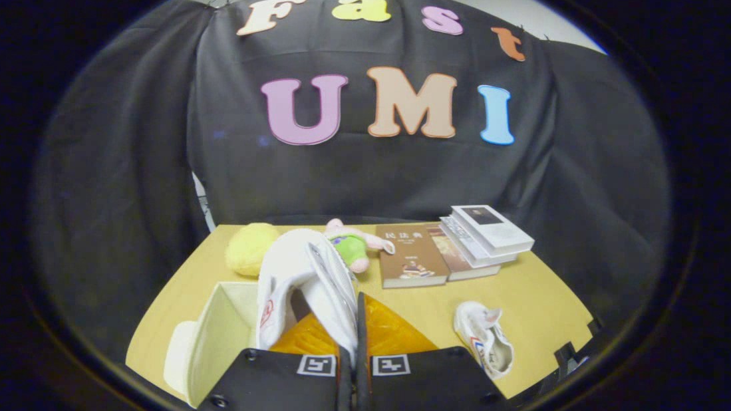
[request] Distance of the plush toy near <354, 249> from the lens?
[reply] 50.4 centimetres.
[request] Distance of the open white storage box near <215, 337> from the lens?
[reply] 19.6 centimetres.
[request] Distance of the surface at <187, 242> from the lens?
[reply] 64.3 centimetres.
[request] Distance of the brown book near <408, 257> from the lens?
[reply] 56.7 centimetres.
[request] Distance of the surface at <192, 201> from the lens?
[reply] 69.3 centimetres.
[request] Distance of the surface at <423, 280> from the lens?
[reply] 49.3 centimetres.
